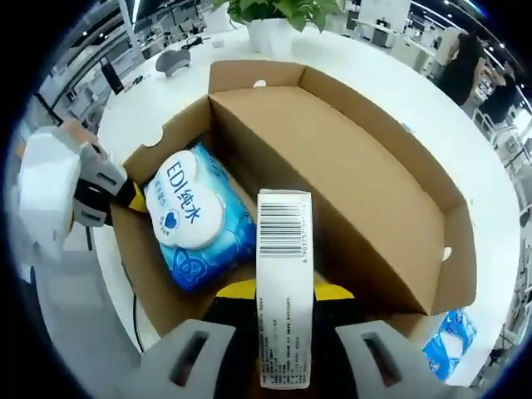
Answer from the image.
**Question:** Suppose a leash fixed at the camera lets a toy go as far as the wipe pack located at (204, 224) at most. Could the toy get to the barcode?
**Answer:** yes

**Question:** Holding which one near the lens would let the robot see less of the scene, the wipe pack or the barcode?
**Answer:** the wipe pack

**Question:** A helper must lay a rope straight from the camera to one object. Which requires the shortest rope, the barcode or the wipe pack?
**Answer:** the barcode

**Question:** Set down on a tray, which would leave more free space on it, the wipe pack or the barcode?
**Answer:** the barcode

